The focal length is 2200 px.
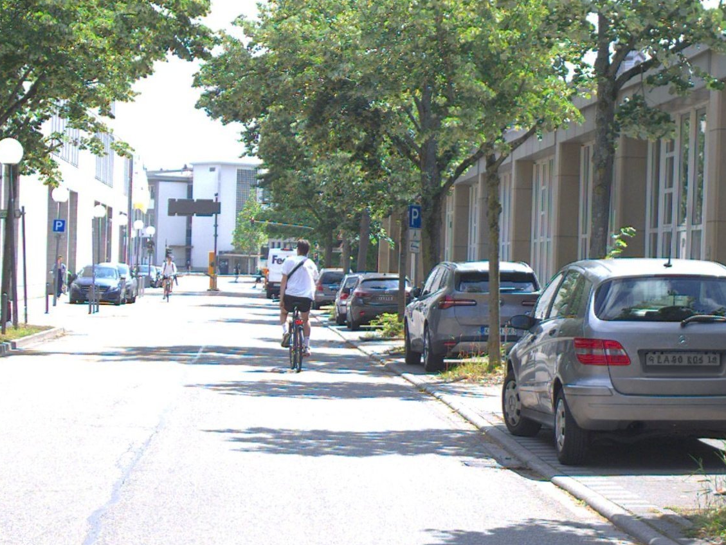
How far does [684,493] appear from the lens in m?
14.9

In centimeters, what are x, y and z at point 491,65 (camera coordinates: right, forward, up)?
(165, 2840, 263)

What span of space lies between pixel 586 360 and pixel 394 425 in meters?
4.11

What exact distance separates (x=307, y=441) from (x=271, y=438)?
0.49 meters

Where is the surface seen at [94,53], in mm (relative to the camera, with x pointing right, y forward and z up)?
(-5126, 41967, 4144)

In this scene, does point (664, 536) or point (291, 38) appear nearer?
point (664, 536)

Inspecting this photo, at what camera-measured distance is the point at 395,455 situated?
17.7 m

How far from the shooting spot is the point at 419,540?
40.0 ft

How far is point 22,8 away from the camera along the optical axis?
3897 centimetres

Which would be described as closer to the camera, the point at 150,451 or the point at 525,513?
the point at 525,513

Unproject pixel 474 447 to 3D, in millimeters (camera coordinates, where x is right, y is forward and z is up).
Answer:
(961, 18908, -1492)

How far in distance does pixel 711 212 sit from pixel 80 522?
23.0m

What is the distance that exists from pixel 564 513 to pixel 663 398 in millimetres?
3134

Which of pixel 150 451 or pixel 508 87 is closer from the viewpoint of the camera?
pixel 150 451

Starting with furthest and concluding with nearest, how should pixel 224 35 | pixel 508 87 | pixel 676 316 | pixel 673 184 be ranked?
pixel 224 35 > pixel 673 184 > pixel 508 87 > pixel 676 316

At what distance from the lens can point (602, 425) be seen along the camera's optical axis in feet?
55.8

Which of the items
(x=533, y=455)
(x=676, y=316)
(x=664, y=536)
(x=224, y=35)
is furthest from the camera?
(x=224, y=35)

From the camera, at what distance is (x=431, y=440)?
63.9 ft

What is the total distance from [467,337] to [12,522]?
65.8 feet

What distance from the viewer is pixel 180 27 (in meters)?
39.2

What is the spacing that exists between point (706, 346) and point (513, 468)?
1747mm

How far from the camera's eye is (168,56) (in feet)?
138

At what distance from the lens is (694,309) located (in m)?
17.0
